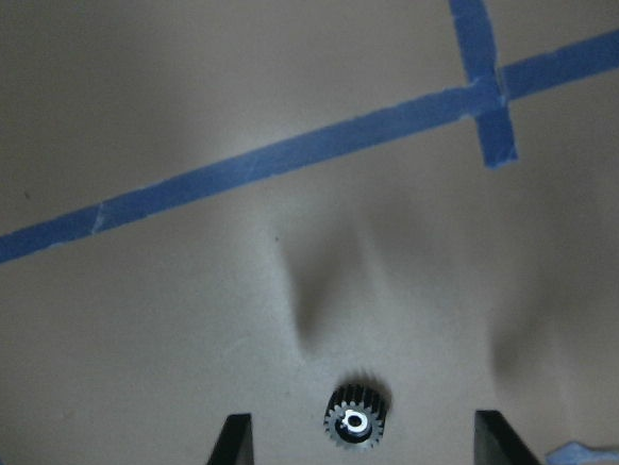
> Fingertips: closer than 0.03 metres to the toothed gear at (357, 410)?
yes
